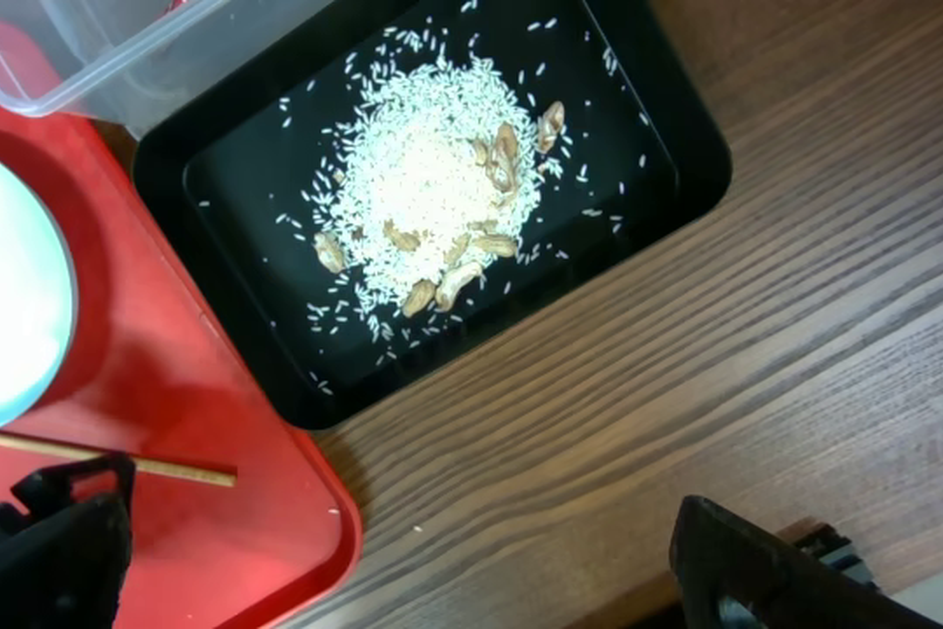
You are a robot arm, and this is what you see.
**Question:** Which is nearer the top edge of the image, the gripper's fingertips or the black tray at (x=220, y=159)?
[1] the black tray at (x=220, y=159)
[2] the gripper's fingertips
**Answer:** [1]

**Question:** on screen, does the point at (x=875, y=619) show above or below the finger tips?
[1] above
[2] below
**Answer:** [2]

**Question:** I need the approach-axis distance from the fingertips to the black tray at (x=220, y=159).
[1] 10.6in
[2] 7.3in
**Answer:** [1]

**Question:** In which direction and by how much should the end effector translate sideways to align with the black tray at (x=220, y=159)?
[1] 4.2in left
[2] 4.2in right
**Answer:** [1]

